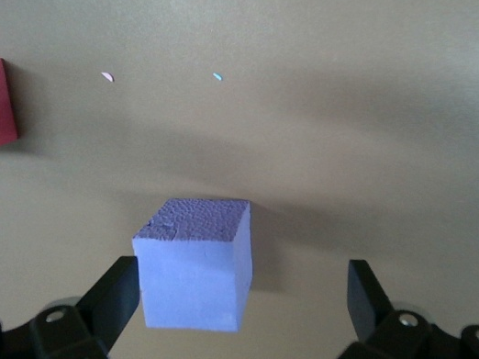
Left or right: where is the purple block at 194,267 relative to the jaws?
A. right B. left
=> B
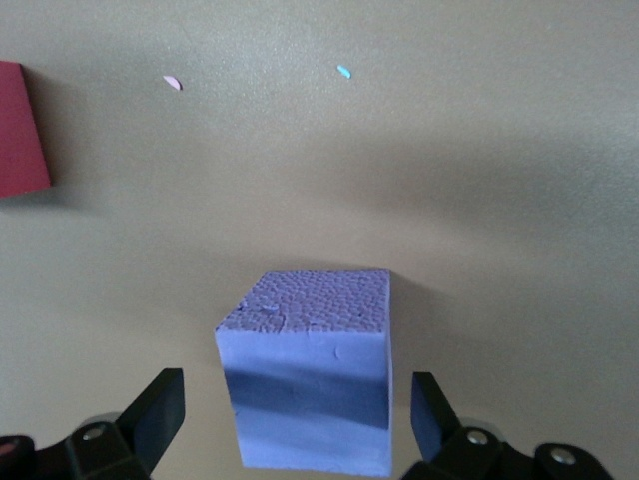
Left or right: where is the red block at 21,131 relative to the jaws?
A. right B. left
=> B
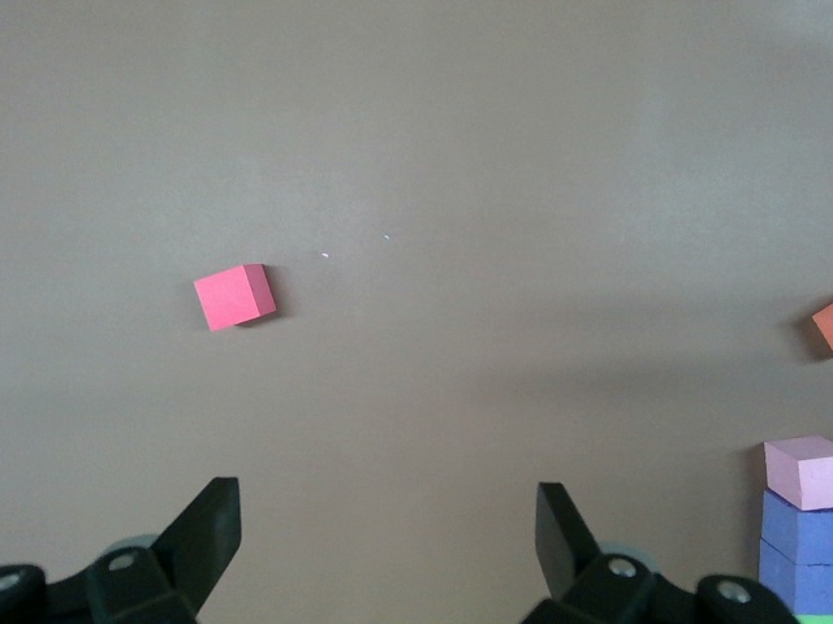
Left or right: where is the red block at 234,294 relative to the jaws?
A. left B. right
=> A
